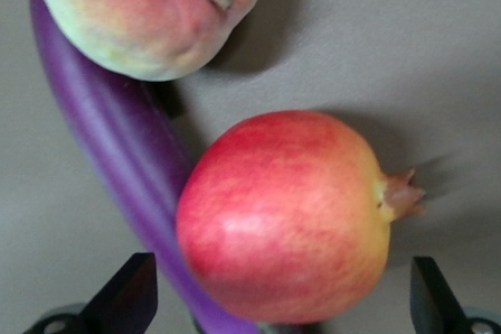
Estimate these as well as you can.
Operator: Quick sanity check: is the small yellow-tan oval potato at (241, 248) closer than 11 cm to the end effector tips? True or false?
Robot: I don't see any small yellow-tan oval potato in this image.
